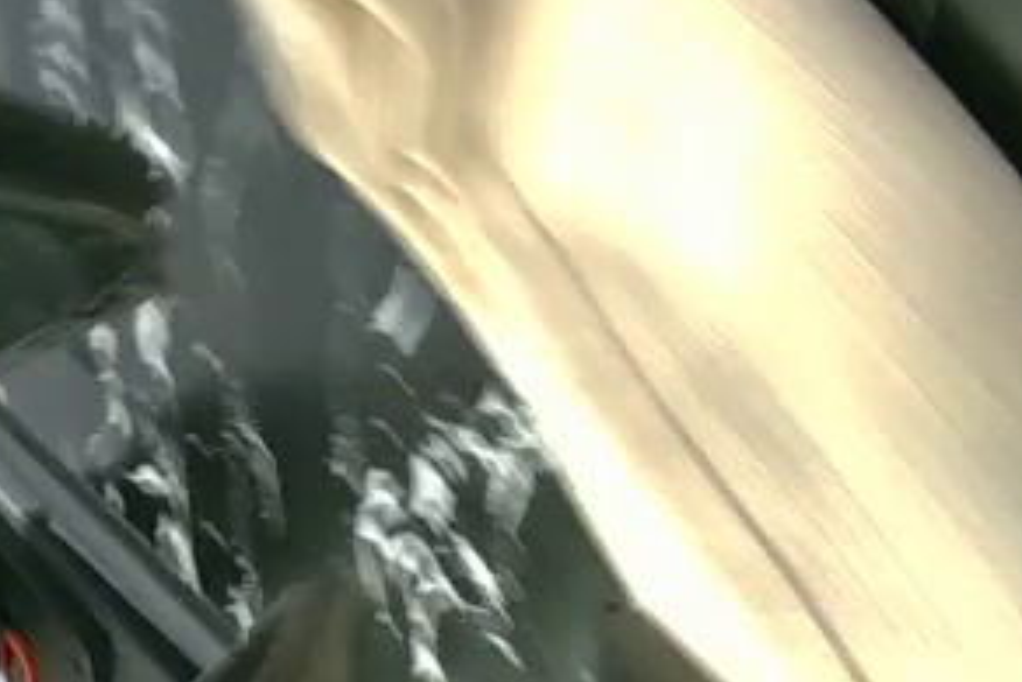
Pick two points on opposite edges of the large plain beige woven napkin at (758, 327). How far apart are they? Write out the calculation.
Real span ≈ 7.4 cm
Edges: (571, 485), (980, 140)
Span in the image = √((980 − 571)² + (485 − 140)²) = 535 px
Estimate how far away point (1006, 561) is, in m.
0.16
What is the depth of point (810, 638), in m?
0.17
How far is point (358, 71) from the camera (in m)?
0.21
